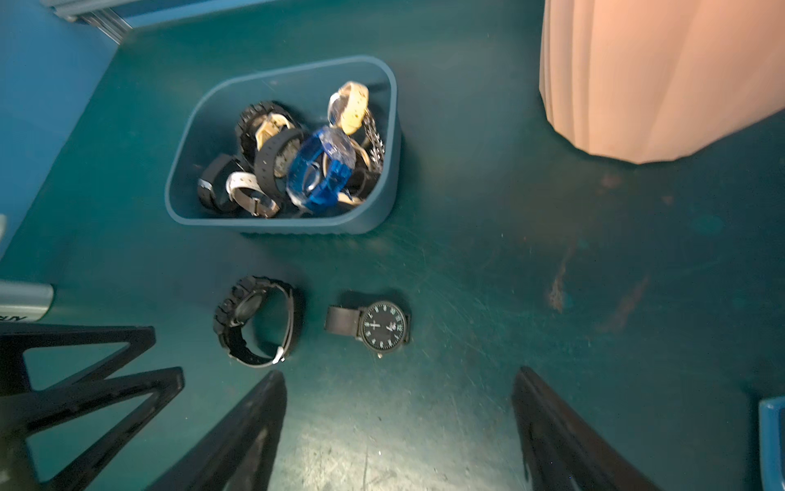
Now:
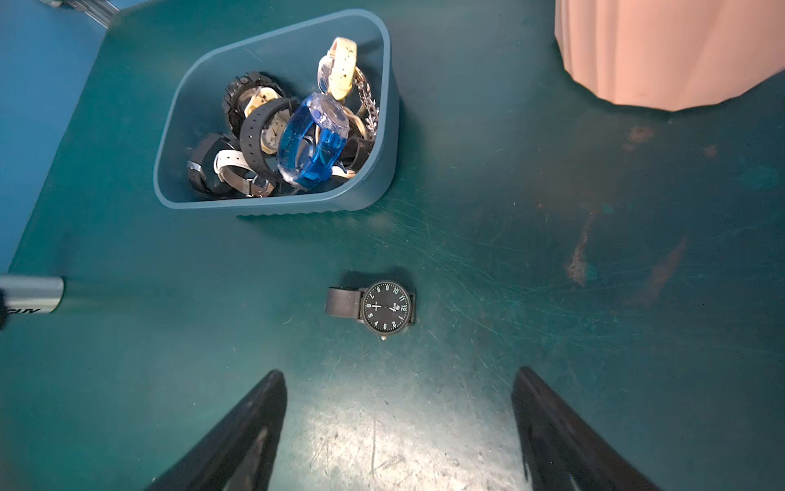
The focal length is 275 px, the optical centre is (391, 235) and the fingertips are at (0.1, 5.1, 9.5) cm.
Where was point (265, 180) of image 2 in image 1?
[271, 200]
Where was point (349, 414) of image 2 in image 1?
[343, 429]
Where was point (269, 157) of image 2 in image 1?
[278, 180]
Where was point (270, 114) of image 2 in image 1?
[284, 143]
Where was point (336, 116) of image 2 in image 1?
[345, 148]
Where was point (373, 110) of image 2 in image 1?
[377, 143]
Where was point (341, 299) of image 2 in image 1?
[341, 317]
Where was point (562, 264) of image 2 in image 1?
[543, 292]
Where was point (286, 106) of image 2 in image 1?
[298, 136]
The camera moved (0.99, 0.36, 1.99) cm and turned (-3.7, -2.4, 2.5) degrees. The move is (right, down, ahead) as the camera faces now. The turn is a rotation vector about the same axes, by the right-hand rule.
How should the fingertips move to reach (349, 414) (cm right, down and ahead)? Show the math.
In image 1: (343, 429)
Lens distortion: small
With the camera's turn undone = (343, 429) rotated by (3.7, 2.4, -2.5) degrees = (364, 404)
Shift in x = 364 - 349 = 15 px
Pixels from centre = 364 - 391 = -27 px
Depth = (focal length * move right - pixels from centre * move ahead) / shift = (275 * 0.99 - (-27) * 1.99) / 15 = (272.25 - (-53.73)) / 15 = 325.98 / 15 = 21.7 cm
Right of the camera ~ -3.3 cm
Down from the camera ~ 13.2 cm
From the fingertips = (right, down, depth) - fingertips = (-3.3, 13.2, 21.7) - (0.1, 5.1, 9.5) = (-3.4, 8.1, 12.2) cm
If I closed now, would that point be between the fingertips? no
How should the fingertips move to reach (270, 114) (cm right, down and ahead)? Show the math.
In image 1: (284, 143)
Lens distortion: small, but non-square pixels can throw off triangulation
Depth by eye ~ 23.0 cm
Right of the camera ~ -10.1 cm
Down from the camera ~ -9.4 cm
From the fingertips = (right, down, depth) - fingertips = (-10.1, -9.4, 23.0) - (0.1, 5.1, 9.5) = (-10.2, -14.5, 13.5) cm
If I closed now, would that point be between the fingertips? no
